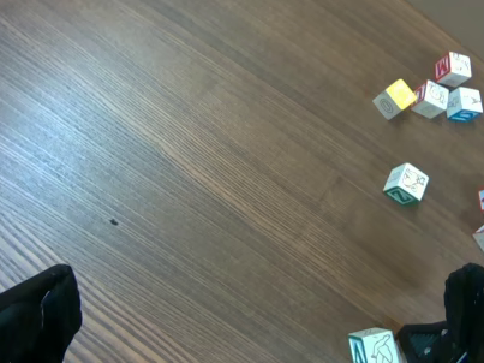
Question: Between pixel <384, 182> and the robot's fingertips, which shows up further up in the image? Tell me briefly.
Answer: Pixel <384, 182> is further up in the image.

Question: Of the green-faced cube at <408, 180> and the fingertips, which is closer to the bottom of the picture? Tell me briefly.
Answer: The fingertips are nearer the bottom of the picture than the green-faced cube at <408, 180>.

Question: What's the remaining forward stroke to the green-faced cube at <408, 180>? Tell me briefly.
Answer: Roughly 10.9in.

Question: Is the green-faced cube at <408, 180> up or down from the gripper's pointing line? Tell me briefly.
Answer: The gripper should go down.

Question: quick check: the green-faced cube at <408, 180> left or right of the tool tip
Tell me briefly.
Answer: Right for the green-faced cube at <408, 180>.

